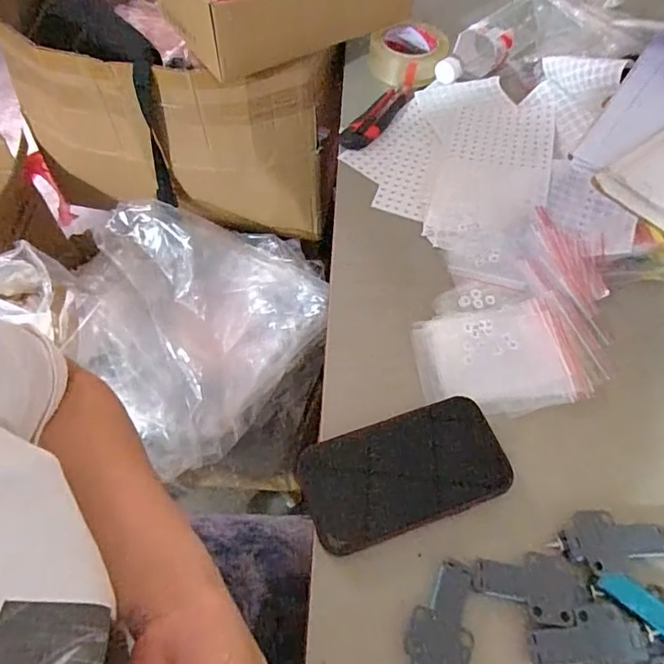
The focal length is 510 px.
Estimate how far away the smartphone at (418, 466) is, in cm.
41.6
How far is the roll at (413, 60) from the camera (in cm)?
74.6
